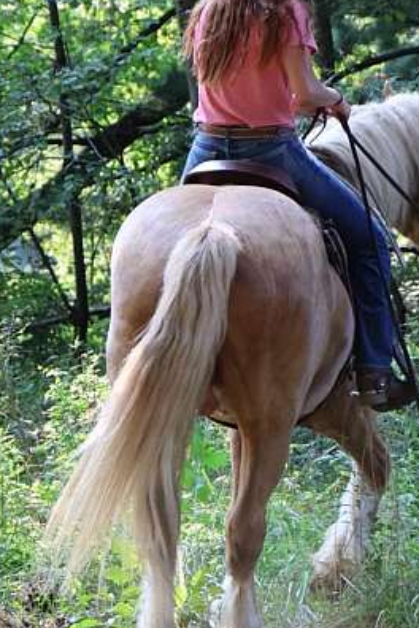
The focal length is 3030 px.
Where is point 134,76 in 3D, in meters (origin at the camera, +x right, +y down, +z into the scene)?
(-0.74, -2.33, 29.78)

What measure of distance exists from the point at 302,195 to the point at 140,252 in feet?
4.34

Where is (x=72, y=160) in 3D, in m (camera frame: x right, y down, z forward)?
(-1.24, -1.38, 27.28)

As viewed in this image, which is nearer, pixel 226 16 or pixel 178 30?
pixel 226 16

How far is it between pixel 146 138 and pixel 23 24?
9.75 m

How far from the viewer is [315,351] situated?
10.9 meters

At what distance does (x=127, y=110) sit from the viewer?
3009 centimetres

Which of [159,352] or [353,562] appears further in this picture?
[353,562]

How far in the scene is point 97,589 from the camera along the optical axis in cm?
1236

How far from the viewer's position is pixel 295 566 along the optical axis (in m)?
13.0

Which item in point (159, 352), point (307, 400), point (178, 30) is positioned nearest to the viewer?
point (159, 352)

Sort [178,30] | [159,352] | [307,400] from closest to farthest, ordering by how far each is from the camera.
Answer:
[159,352] < [307,400] < [178,30]

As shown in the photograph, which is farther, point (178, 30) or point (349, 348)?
point (178, 30)

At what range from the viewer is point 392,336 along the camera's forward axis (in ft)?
39.2

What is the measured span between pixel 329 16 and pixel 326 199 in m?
15.8

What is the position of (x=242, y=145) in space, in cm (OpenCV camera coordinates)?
(12, -63, 1128)

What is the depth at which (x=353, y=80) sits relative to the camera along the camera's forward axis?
3133 centimetres

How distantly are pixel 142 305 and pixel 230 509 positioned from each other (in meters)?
0.98

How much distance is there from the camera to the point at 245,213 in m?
10.4

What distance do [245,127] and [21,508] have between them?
3.24 metres

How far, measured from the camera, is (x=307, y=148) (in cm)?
1229

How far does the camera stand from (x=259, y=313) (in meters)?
10.3

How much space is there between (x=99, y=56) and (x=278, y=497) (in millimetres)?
15387
